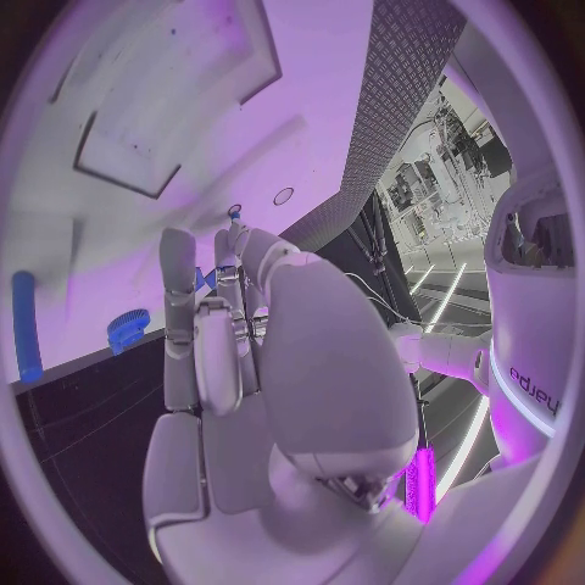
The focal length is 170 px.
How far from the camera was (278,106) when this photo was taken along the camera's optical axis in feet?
0.23

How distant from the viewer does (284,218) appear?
211 mm

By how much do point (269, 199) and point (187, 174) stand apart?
0.09m

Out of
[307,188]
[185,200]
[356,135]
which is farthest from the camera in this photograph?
[307,188]

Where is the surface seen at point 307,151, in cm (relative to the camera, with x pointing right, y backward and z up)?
(1.7, -11.8, 9.3)

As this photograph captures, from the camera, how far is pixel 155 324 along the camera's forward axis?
24.3cm

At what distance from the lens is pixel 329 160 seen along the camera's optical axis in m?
0.14

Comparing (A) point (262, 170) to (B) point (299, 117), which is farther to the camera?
(A) point (262, 170)

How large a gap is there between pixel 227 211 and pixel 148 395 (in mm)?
844

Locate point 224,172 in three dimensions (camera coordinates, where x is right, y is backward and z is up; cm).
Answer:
(-3.8, -8.7, 5.9)

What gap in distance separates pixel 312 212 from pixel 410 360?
1.357 ft

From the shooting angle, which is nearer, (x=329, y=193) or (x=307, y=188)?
(x=307, y=188)

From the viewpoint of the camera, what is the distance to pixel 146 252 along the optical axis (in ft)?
0.32

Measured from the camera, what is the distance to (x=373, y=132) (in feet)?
0.43

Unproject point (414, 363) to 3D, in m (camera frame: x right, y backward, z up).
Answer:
(0.362, -0.365, -0.163)

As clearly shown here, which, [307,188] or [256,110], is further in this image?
[307,188]

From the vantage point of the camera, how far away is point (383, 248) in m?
0.61

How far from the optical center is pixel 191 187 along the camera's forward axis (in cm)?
8.1

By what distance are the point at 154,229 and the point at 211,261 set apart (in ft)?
0.30

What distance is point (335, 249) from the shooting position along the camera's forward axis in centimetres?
67.8

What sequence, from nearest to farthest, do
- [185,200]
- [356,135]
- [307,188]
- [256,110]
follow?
[256,110], [185,200], [356,135], [307,188]

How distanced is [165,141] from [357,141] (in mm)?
179

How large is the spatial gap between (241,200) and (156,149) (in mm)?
85
